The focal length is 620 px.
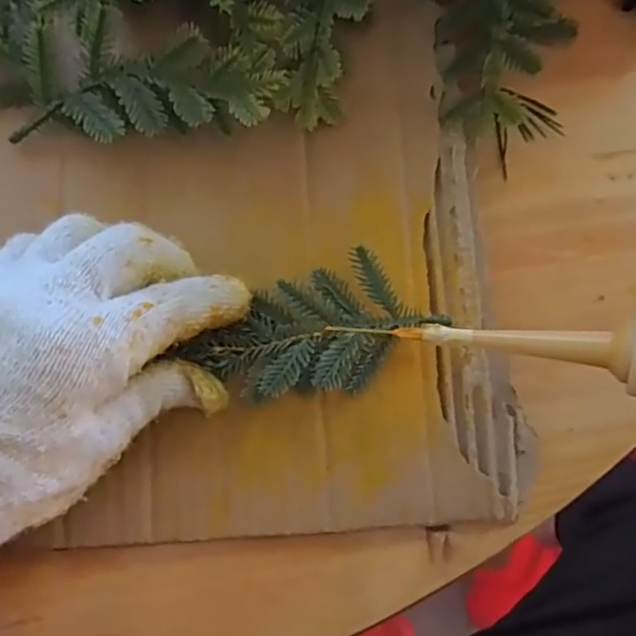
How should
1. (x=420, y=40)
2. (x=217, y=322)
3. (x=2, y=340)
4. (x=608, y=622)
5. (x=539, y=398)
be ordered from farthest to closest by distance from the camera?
(x=608, y=622) → (x=420, y=40) → (x=539, y=398) → (x=217, y=322) → (x=2, y=340)

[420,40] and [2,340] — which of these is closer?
[2,340]

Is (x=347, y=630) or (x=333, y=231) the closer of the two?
(x=347, y=630)

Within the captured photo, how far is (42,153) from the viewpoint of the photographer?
0.953 ft

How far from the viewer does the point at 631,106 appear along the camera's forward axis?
325mm

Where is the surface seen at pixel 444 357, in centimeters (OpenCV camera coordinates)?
(5.6, 1.8, 27.8)

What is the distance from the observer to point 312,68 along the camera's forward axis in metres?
0.288

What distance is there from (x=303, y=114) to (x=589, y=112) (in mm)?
144

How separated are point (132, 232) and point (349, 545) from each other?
0.156m

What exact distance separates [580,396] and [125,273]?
205 mm

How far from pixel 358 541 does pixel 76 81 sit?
241mm

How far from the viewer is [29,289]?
0.213 meters

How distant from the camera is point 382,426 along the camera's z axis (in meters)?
0.268

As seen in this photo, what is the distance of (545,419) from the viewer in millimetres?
280

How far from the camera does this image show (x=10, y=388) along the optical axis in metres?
0.194

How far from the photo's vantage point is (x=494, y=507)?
0.865 feet

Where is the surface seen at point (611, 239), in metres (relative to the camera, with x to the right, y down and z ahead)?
(0.140, -0.036, 0.308)

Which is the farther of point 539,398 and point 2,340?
point 539,398

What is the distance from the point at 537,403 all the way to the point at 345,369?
0.305ft

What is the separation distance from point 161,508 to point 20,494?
0.219 feet

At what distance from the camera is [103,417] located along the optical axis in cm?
22.0

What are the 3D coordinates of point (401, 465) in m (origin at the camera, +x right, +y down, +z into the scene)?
(0.036, 0.064, 0.265)

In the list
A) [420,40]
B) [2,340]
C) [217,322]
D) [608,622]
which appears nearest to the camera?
[2,340]
